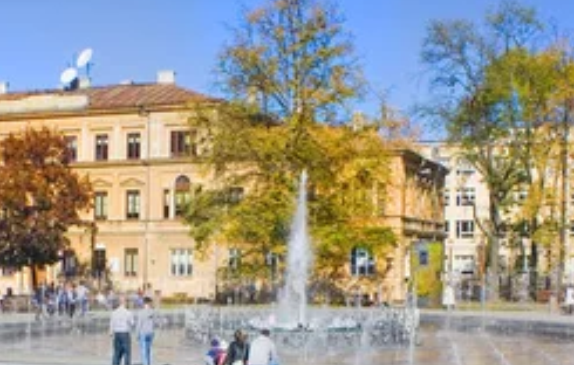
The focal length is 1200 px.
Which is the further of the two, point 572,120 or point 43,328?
point 572,120

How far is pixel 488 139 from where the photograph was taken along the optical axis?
68.2 metres

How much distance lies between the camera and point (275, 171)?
56.1 meters

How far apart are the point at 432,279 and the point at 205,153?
70.1 ft

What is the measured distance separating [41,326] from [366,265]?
31609mm

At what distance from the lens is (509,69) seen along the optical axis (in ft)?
220

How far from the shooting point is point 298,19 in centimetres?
5704

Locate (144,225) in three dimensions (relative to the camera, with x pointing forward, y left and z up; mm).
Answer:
(78945, 9417, -2837)

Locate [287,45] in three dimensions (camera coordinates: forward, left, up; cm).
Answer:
(5702, 5, 636)

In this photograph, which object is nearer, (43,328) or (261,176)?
(43,328)

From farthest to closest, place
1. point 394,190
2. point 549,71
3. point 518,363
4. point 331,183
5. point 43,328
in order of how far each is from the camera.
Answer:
point 394,190 > point 549,71 > point 331,183 > point 43,328 > point 518,363

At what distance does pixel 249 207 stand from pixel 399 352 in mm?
22093

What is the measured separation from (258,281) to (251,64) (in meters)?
13.9

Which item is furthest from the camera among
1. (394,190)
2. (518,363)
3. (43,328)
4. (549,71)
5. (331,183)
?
(394,190)

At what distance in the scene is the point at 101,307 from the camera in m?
65.3

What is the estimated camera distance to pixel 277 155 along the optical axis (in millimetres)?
55523

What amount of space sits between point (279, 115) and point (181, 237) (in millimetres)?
21944

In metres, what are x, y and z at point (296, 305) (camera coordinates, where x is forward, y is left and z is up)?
(53.53, -0.41, -5.46)

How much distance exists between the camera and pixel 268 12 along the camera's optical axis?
57.2 meters

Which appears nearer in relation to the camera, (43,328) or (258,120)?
(43,328)

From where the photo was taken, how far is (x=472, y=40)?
68939mm

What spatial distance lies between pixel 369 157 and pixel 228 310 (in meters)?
10.2

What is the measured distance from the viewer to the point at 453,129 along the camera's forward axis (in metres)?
69.0
